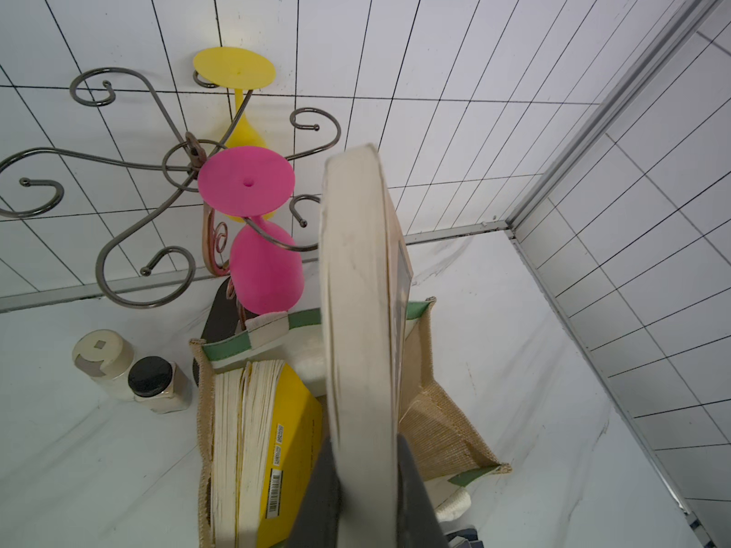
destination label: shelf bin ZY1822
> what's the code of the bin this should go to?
ZY1822
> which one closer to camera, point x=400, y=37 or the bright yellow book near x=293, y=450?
The bright yellow book near x=293, y=450
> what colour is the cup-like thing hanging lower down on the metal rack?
bright pink
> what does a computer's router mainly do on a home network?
directs traffic between devices and the internet
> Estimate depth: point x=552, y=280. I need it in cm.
75.4 cm
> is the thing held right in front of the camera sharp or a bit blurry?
a bit blurry
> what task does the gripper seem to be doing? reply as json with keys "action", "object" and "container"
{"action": "moving in or out", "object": "book", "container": "open bag"}
